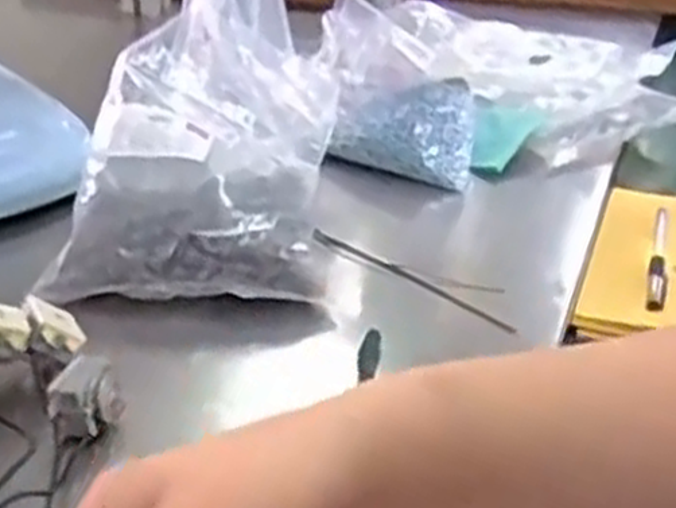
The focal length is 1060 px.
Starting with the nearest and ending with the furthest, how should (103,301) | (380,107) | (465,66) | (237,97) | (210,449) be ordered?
1. (210,449)
2. (103,301)
3. (237,97)
4. (380,107)
5. (465,66)

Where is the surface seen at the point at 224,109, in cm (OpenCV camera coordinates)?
(-7.8, -9.9, 74.3)

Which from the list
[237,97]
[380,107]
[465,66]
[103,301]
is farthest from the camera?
[465,66]

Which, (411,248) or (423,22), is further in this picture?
(423,22)

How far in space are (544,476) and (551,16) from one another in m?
1.018

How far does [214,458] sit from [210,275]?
1.057ft

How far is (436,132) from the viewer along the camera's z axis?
0.812 m

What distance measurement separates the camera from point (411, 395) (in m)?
0.333

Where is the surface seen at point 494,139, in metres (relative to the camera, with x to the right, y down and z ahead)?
(0.125, -0.091, 0.854)

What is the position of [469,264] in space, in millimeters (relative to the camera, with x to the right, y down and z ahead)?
(101, 8, 816)

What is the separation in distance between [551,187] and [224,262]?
0.317m

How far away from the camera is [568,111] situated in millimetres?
916

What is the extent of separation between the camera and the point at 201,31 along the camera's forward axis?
0.771 m

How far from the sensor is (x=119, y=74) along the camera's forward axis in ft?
2.452

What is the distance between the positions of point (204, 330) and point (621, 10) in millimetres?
816

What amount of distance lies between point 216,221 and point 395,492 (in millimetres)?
335

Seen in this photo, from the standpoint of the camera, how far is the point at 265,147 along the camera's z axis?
0.759 m

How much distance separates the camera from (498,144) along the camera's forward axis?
84.4 centimetres

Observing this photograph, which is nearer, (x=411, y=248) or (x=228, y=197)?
(x=228, y=197)

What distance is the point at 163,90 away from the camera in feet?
2.404

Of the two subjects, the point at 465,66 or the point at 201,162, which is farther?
the point at 465,66

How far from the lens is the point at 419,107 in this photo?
821 mm

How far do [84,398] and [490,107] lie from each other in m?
0.503
